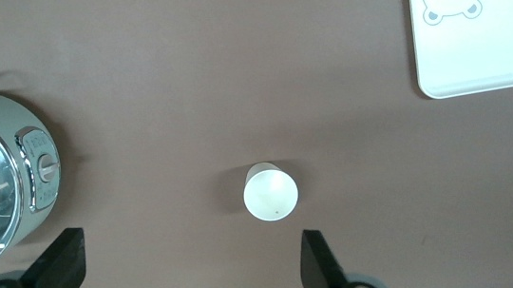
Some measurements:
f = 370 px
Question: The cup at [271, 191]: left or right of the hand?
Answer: Going by the photo, right.

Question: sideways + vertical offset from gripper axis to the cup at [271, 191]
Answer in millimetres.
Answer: Go 89 millimetres to the right and 86 millimetres down.

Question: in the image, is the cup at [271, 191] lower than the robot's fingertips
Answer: No.

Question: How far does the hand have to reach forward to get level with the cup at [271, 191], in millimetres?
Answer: 360 millimetres or so.

